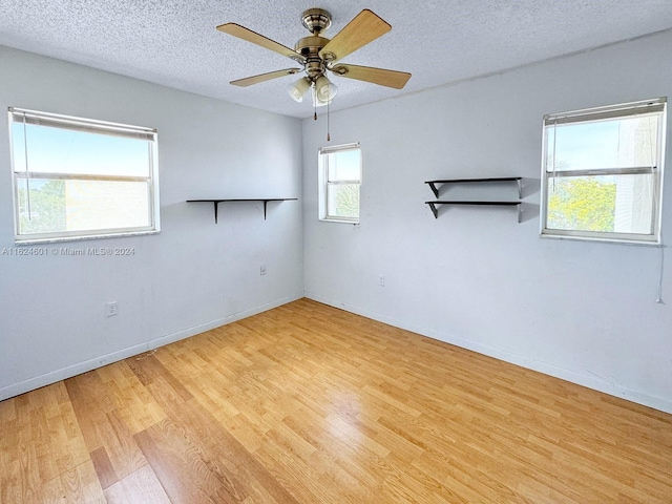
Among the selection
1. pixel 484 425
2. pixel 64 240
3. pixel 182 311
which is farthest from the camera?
pixel 182 311

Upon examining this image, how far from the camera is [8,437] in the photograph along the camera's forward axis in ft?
6.60

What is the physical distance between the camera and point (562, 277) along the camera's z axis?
2621mm

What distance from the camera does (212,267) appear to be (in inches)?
144

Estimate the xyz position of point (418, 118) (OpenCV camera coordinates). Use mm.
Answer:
(818, -1329, 3326)

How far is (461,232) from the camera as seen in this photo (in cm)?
316

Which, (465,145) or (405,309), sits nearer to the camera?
(465,145)

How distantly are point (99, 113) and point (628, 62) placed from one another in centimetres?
391

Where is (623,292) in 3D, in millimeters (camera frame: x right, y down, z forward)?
(2038, 287, 2379)

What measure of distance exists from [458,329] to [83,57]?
12.6 ft

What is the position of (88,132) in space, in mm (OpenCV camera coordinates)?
(-2000, -964, 2711)

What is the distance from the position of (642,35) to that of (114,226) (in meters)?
4.17

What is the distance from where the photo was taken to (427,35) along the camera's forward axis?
85.1 inches

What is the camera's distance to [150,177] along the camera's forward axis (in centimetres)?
313

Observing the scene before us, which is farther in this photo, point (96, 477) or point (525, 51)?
point (525, 51)

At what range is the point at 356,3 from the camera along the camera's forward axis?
5.87 ft

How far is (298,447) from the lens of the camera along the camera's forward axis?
76.3 inches

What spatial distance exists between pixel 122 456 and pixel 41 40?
8.72 ft

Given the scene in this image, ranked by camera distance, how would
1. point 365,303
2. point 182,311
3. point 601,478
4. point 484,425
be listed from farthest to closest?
point 365,303 → point 182,311 → point 484,425 → point 601,478

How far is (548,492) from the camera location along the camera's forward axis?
1634mm

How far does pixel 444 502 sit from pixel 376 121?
3.33 meters

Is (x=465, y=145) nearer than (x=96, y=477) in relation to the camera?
No

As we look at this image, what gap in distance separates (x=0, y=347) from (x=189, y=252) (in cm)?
153
